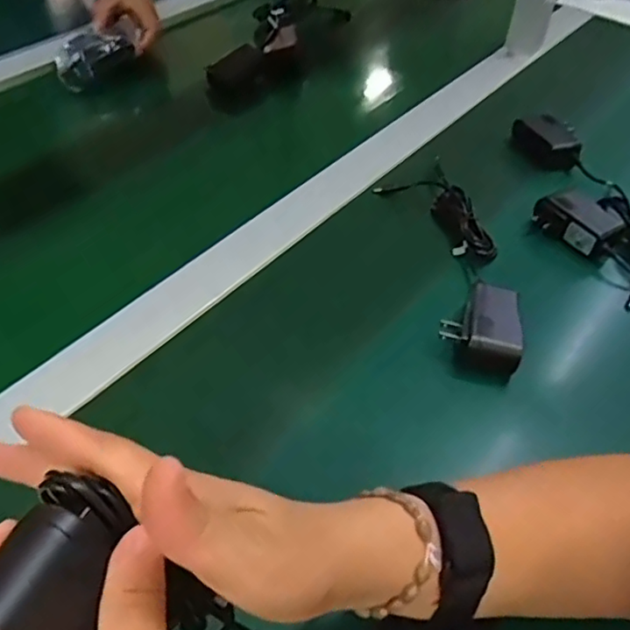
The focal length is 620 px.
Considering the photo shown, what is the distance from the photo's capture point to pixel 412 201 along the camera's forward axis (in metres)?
0.606

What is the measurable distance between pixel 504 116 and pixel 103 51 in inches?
19.02

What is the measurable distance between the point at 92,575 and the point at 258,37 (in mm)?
852

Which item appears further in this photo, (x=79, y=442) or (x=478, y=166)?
(x=478, y=166)

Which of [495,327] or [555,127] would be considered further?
[555,127]

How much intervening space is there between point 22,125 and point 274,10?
393 mm

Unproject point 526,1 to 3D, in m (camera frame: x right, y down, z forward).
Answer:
(0.285, -0.423, 0.833)

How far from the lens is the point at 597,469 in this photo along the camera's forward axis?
0.315m

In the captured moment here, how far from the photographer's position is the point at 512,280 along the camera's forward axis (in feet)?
1.966

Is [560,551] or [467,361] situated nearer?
[560,551]

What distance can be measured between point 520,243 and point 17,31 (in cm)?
100.2

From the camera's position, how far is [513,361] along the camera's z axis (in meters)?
0.455

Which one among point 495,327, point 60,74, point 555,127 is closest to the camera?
point 495,327

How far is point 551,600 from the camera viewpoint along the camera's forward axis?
0.316 meters

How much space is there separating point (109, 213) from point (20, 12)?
1.994ft

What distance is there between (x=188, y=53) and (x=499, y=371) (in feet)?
2.663

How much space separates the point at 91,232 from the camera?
763mm

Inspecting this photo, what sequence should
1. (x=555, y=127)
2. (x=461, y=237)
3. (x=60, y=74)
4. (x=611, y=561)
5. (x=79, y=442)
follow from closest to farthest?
(x=79, y=442) < (x=611, y=561) < (x=461, y=237) < (x=555, y=127) < (x=60, y=74)

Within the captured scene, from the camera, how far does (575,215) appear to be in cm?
55.7

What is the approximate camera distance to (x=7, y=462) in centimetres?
24.8

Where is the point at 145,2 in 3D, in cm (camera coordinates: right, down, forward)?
(-21.2, -39.2, 77.5)

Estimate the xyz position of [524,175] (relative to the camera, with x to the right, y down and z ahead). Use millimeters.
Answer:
(222, -148, 655)

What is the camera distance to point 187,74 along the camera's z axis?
3.393 feet
